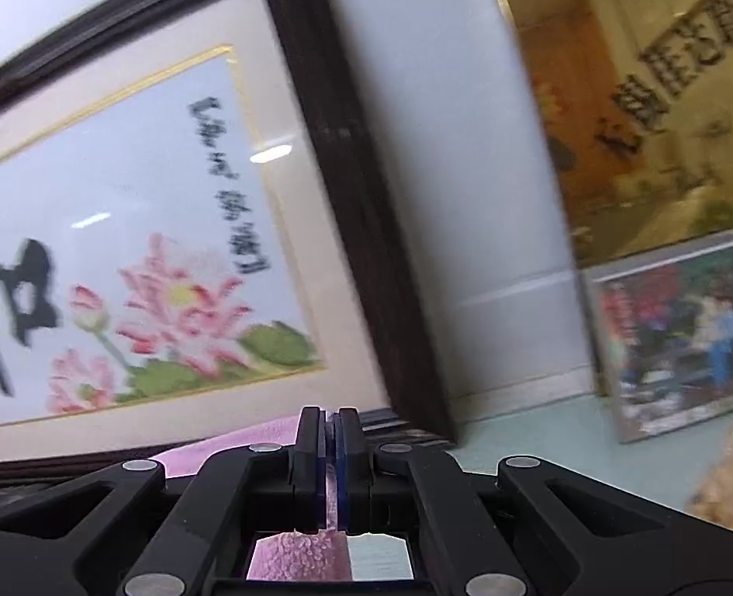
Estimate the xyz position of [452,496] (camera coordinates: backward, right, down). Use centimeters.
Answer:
(-8.2, 1.3, 2.9)

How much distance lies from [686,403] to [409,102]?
1.077 feet

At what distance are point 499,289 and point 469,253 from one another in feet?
0.145

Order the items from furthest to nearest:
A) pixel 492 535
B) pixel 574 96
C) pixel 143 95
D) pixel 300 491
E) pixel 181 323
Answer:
pixel 181 323, pixel 143 95, pixel 574 96, pixel 300 491, pixel 492 535

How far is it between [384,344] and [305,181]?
0.144 metres

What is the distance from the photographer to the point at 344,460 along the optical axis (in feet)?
0.337

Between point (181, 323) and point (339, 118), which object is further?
point (181, 323)

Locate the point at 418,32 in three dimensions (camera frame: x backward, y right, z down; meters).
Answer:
(-0.432, 0.044, -0.212)

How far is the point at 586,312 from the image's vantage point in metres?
0.445

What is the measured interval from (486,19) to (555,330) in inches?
10.94

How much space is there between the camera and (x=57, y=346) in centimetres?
53.7

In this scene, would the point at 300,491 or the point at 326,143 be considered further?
the point at 326,143

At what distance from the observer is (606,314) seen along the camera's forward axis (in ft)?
1.404

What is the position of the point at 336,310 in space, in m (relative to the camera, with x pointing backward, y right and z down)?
(-0.471, -0.024, 0.010)

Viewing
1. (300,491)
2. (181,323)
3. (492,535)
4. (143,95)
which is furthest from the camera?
(181,323)

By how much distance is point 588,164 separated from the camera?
419mm

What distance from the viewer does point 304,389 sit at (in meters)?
0.492

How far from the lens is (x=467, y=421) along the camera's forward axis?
0.509 meters

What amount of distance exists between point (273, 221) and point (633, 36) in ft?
1.069

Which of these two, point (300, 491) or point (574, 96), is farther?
point (574, 96)

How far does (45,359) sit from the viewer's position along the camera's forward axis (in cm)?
54.3

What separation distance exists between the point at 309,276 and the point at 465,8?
9.96 inches

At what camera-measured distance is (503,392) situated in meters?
0.530
